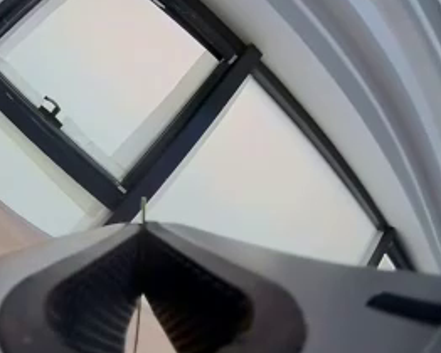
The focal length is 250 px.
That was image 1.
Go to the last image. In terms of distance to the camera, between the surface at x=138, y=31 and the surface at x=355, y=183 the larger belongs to the surface at x=355, y=183.
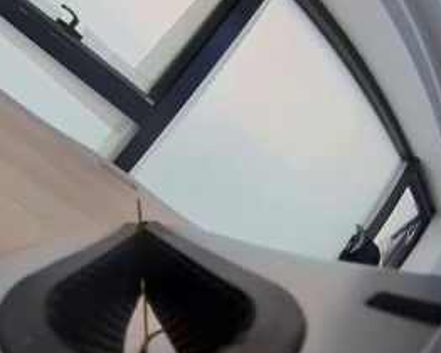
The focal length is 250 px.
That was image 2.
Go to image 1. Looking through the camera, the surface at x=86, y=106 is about 33.9 in away.
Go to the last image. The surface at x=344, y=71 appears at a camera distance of 50.4 in.
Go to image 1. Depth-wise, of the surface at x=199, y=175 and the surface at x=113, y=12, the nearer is the surface at x=113, y=12.
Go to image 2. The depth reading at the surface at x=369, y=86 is 52.0 in.
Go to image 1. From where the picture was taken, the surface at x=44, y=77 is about 29.7 in away.
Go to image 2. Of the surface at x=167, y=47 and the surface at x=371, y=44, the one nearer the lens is the surface at x=167, y=47.
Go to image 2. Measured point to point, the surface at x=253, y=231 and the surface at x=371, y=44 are 41.4 in apart.
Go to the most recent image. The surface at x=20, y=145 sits 12.2 in from the camera.
